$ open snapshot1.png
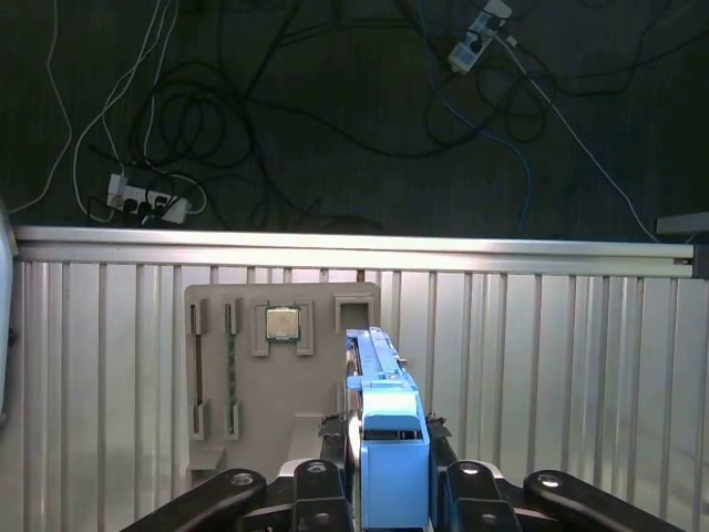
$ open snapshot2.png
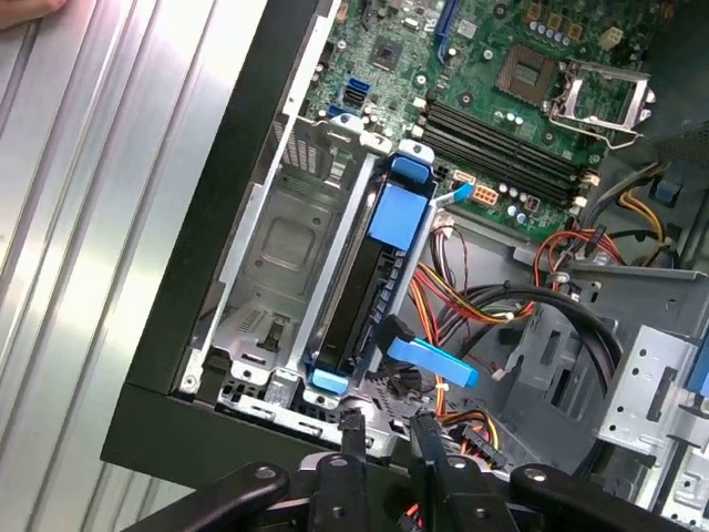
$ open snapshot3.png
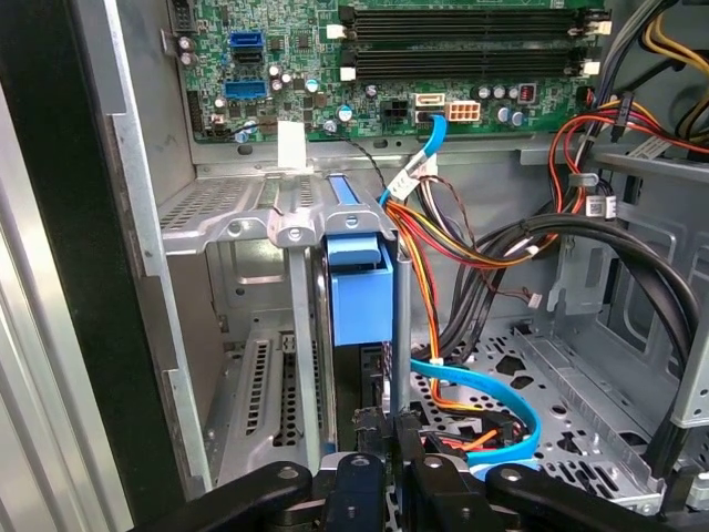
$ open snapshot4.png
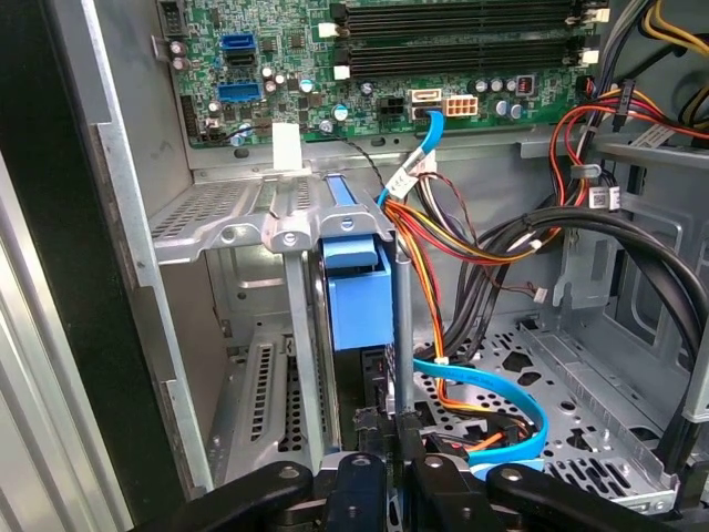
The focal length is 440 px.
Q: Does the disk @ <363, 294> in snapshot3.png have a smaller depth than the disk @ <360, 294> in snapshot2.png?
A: yes
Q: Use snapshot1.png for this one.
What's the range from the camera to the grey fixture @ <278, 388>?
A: 47.2 cm
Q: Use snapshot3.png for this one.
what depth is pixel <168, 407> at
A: 14.4 cm
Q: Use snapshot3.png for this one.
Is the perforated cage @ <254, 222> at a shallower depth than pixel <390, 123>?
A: yes
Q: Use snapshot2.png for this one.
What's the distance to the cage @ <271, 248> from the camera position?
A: 35.3 cm
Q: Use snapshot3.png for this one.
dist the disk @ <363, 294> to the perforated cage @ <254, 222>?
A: 4.4 cm
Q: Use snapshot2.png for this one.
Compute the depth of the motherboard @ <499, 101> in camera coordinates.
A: 34.9 cm
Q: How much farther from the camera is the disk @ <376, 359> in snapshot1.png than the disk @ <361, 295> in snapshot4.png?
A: 3.4 cm
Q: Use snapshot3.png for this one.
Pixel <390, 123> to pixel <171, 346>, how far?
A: 19.0 cm
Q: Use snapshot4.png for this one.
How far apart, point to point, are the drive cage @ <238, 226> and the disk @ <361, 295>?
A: 4.6 cm
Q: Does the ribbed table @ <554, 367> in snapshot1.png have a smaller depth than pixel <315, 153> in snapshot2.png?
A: no
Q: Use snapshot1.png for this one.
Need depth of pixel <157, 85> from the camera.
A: 127.6 cm
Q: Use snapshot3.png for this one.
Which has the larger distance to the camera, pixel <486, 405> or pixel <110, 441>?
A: pixel <486, 405>
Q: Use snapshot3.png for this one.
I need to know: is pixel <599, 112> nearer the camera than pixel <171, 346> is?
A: no
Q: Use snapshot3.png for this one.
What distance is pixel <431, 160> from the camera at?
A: 27.9 cm
